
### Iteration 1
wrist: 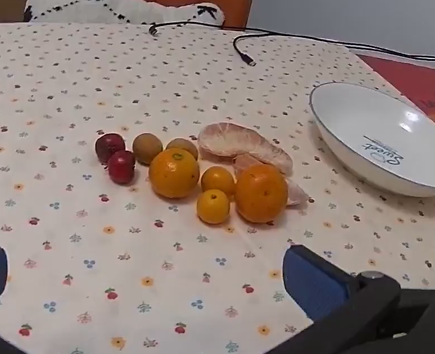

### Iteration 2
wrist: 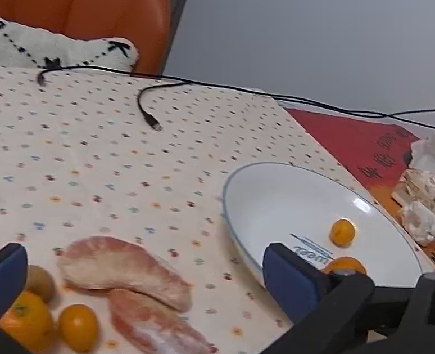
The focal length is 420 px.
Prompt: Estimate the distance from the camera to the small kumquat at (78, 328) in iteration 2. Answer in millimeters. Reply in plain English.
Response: 210 millimetres.

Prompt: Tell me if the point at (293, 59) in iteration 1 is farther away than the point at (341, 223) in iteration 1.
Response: yes

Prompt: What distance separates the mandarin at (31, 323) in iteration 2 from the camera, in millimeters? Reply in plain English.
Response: Roughly 186 millimetres.

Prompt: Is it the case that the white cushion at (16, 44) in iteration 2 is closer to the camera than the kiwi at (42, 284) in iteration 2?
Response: no

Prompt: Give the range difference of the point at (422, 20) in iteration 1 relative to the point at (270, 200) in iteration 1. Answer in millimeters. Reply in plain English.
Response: Roughly 772 millimetres.

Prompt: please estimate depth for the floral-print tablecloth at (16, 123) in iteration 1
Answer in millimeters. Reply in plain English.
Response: That's 342 millimetres.

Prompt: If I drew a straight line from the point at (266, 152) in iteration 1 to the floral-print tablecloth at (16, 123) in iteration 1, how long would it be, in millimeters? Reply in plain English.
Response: Around 225 millimetres.

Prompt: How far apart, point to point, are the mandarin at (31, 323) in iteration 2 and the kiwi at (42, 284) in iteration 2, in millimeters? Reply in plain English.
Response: About 36 millimetres, straight-line.

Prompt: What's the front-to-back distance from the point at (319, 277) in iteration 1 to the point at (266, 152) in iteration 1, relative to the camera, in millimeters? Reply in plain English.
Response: 253 millimetres more distance.

